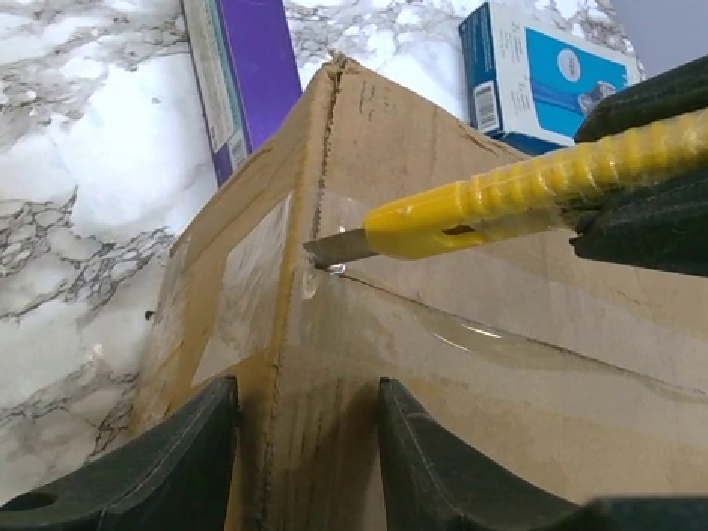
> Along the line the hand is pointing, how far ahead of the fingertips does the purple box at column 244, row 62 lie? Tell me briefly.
Something like 8.8 inches.
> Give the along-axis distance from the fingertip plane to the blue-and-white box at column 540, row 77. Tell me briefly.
14.6 inches along the approach axis.
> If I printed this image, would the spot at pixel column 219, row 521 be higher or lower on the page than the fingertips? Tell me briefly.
The spot at pixel column 219, row 521 is lower in the image.
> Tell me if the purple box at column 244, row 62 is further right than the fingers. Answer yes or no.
No
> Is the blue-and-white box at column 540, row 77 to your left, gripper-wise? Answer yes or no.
No
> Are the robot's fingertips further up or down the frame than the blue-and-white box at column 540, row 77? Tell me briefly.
The robot's fingertips are further down in the frame.
